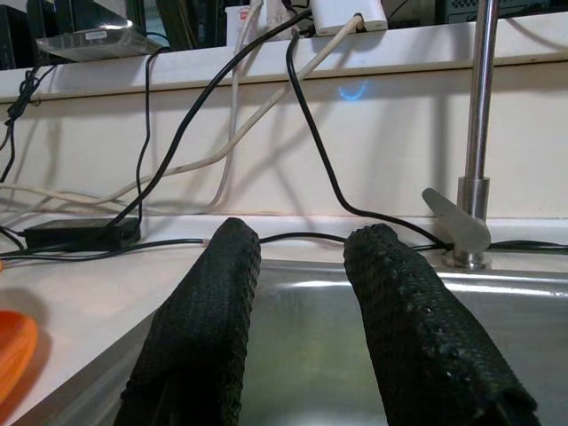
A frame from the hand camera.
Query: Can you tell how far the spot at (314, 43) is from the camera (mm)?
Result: 367
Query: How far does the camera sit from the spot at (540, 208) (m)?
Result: 0.378
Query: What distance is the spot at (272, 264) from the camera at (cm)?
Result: 38.3
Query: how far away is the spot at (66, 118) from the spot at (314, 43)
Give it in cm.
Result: 36.8
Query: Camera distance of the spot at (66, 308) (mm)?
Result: 308
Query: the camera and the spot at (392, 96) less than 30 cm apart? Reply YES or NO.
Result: NO
